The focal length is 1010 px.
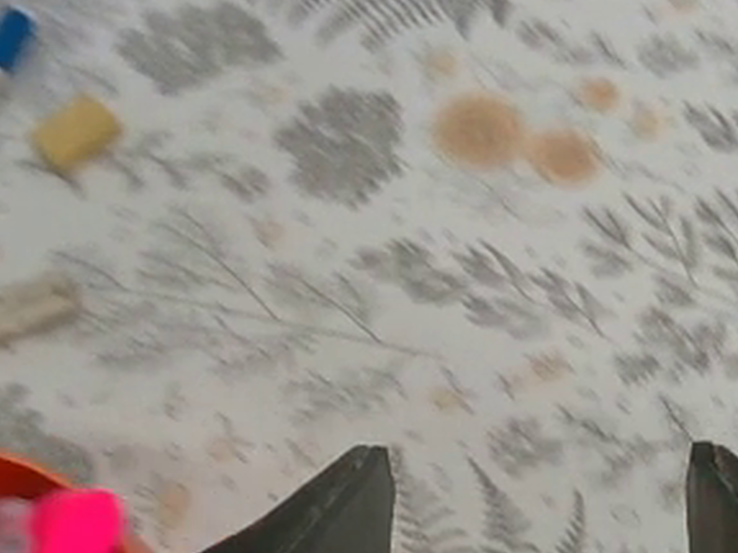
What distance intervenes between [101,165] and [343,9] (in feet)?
0.436

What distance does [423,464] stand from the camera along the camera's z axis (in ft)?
1.264

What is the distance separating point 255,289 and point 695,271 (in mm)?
182

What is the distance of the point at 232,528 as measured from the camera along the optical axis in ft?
1.259

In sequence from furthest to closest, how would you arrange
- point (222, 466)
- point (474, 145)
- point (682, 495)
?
point (474, 145) > point (222, 466) > point (682, 495)

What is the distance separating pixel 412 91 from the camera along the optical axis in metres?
0.469

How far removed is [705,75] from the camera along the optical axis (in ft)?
1.490

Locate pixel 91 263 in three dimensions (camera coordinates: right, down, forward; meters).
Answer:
(-0.113, -0.004, 0.446)

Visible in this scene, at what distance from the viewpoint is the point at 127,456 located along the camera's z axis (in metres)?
0.403

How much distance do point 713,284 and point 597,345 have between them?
5.7cm

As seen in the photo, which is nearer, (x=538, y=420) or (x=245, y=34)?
(x=538, y=420)

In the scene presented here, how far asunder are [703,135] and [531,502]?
0.609ft

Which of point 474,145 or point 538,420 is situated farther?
point 474,145

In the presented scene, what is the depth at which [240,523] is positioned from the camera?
384 mm

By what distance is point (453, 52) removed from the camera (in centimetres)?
47.6

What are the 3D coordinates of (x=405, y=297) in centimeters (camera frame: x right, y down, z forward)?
(1.6, 0.9, 42.0)

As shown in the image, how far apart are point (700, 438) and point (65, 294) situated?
0.846 feet

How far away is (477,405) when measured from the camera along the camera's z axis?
394 mm

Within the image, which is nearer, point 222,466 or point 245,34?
point 222,466

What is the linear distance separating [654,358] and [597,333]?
2.5 cm

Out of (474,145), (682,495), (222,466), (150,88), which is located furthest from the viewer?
(150,88)

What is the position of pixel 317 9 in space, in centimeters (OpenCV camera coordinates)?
(-2.2, -12.6, 49.8)

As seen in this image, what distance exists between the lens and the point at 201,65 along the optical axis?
19.26 inches
